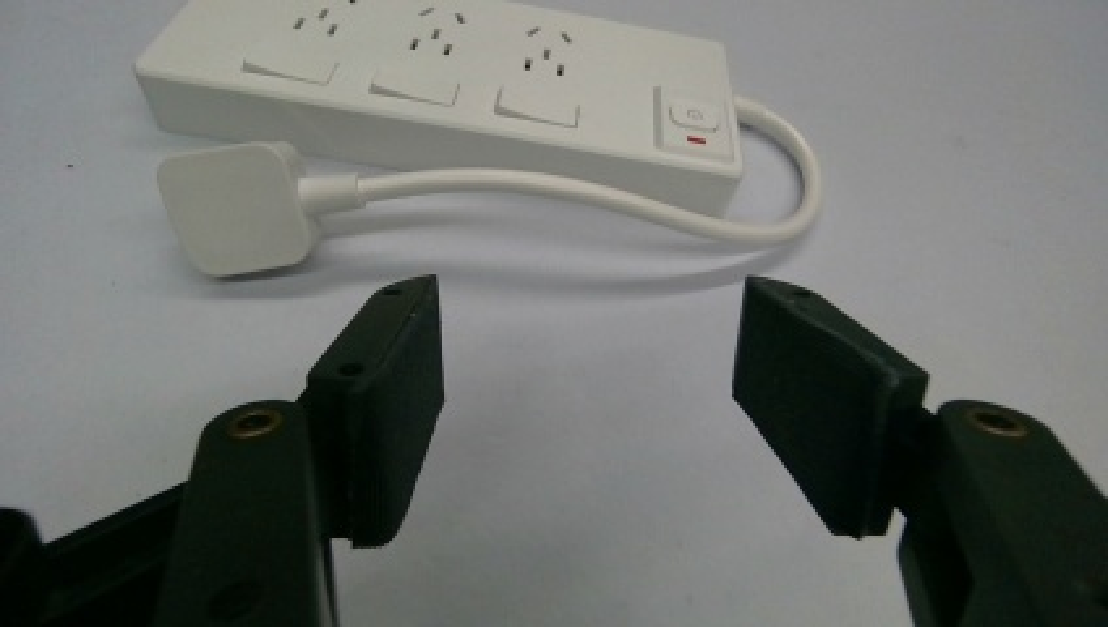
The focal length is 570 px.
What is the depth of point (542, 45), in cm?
22.7
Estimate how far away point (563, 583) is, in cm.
14.1
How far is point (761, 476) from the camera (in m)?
0.164
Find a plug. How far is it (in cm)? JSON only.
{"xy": [244, 202], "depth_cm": 16.0}
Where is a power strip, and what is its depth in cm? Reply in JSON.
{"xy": [393, 84], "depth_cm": 19.8}
